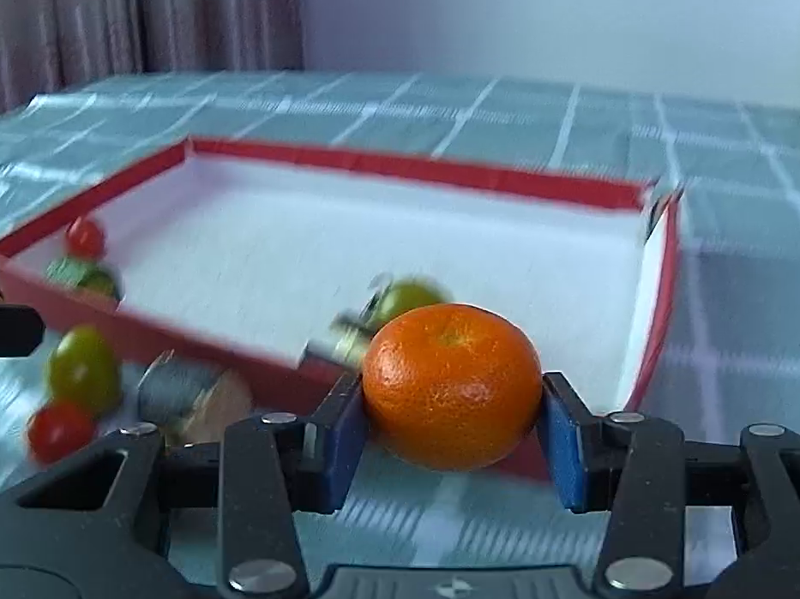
If a laser pointer held at the orange mandarin at column 453, row 386 put its dot on the green fruit at column 84, row 368, in which direction across the image was it shining, left or right?
A) right
B) left
=> B)
If this photo were mirrored left-to-right, would the red tomato at column 61, row 431 then appear to the right of the orange mandarin at column 453, row 386?
A) no
B) yes
=> B)
Which way, right or left, is the wrong direction to pan the camera to centre the red tomato at column 61, row 431?
A) right
B) left
=> A)
